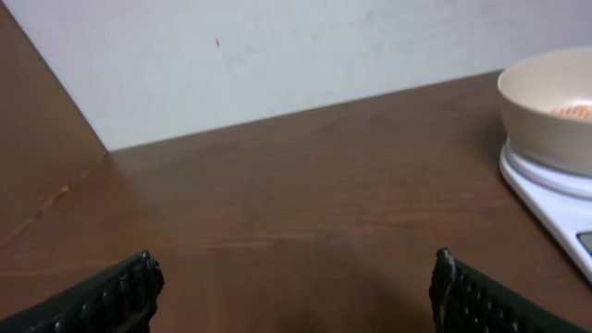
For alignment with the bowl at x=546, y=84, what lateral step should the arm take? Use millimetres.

Right by 272 millimeters.

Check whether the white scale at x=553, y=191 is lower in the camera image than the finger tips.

No.

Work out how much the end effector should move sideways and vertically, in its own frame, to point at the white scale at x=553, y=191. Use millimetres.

Right by 230 millimeters and down by 65 millimeters.

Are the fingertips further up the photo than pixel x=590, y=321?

Yes.

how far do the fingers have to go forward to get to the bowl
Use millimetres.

Approx. 263 millimeters.

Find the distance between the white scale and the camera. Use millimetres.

Approx. 267 millimeters.

